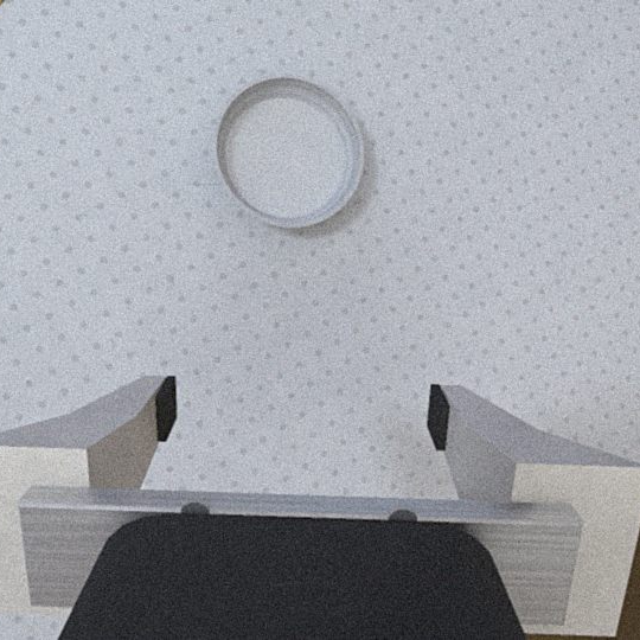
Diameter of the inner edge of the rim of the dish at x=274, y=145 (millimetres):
78
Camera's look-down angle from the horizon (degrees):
76
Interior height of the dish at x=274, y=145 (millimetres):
14
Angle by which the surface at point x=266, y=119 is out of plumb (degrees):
90
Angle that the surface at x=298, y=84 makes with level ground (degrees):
71
